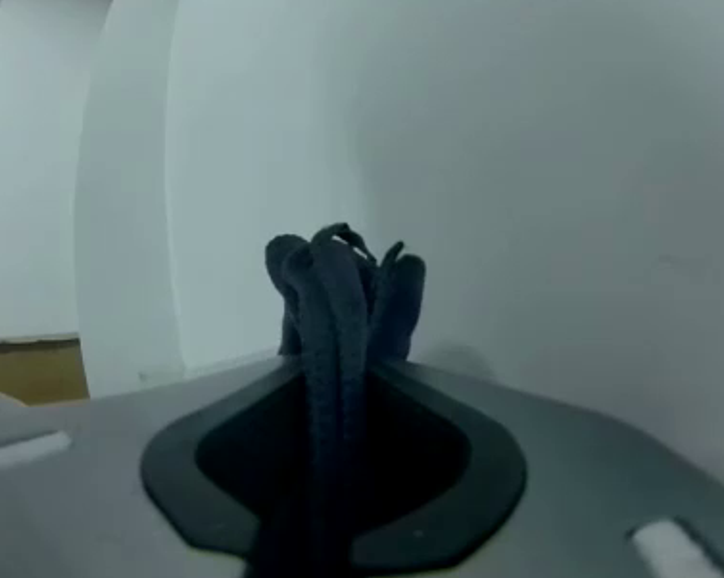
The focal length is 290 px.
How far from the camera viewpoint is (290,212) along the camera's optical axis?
25.4 centimetres

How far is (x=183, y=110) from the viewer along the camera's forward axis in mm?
433

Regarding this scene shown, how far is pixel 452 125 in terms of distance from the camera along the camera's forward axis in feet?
0.471

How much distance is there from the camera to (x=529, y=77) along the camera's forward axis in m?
0.110

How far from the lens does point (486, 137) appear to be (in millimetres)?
133

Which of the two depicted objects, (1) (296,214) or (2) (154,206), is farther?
(2) (154,206)

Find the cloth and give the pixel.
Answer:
(340, 298)

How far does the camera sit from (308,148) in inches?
8.92

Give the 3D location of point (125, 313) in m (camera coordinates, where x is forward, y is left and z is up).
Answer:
(0.471, 0.451, -0.071)

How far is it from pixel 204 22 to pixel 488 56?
58.9 cm

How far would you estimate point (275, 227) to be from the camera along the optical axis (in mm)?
271

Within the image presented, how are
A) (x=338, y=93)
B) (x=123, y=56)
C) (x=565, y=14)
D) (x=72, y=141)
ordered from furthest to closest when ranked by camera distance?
1. (x=72, y=141)
2. (x=123, y=56)
3. (x=338, y=93)
4. (x=565, y=14)

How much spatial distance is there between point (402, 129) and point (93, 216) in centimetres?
60.7

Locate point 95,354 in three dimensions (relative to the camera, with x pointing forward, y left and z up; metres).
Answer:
(0.426, 0.485, -0.151)

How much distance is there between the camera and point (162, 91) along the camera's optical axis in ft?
1.635

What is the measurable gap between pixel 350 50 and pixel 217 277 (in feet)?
1.076

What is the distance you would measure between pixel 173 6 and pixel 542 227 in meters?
1.057

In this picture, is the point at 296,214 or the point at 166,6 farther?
the point at 166,6
